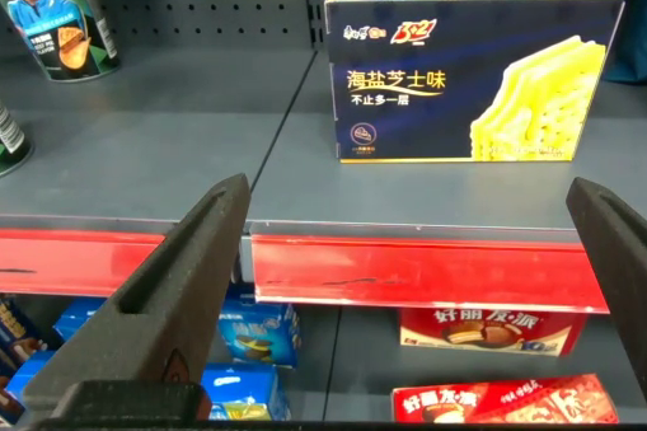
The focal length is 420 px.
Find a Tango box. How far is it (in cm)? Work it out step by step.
Pixel: (534, 333)
Endpoints: (401, 326), (577, 335)
Span in pixels = √((577 − 401)² + (335 − 326)²) = 176 px
Real span ≈ 25.5 cm
Depth = focal length × real span / span in pixels = 420 × 25.5 / 176 = 60.9 cm
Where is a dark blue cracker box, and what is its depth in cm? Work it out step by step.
Pixel: (467, 62)
Endpoints: (332, 74), (599, 72)
Span in pixels = √((599 − 332)² + (74 − 72)²) = 267 px
Real span ≈ 17.0 cm
Depth = focal length × real span / span in pixels = 420 × 17.0 / 267 = 26.7 cm
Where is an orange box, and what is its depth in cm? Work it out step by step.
Pixel: (566, 399)
Endpoints: (393, 398), (609, 398)
Span in pixels = 609 − 393 = 216 px
Real span ≈ 24.7 cm
Depth = focal length × real span / span in pixels = 420 × 24.7 / 216 = 48.0 cm
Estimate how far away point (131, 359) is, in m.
0.064
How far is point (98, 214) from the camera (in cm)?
25.2
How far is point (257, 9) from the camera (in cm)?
46.1
